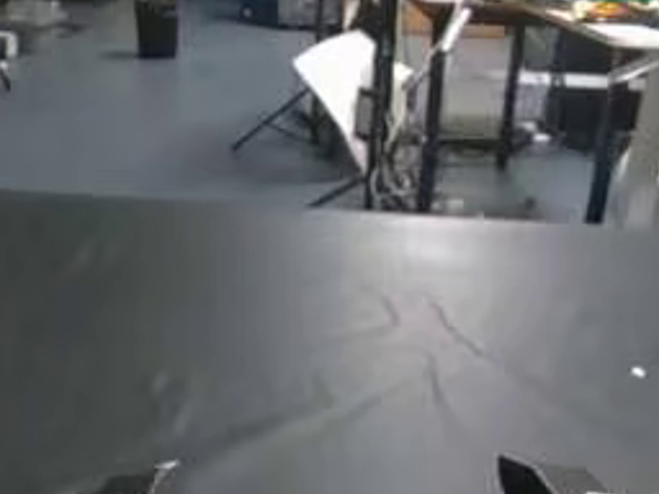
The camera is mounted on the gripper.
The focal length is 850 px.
Can you tell how far the spot at pixel (408, 274) is from the camera in meters? Answer: 0.53
I'm trying to tell which is farther from the camera, the spot at pixel (55, 19) or the spot at pixel (276, 153). Answer: spot at pixel (55, 19)
What is the depth value of the spot at pixel (287, 484) in meters? Answer: 0.34
How far apart, point to point, are the spot at pixel (55, 19) and the spot at pixel (287, 484) in meters? Answer: 5.75
Camera-to-spot at pixel (323, 245) range in meters? Answer: 0.56
What's the distance from my viewpoint to the spot at pixel (78, 99) in meters? Answer: 4.09
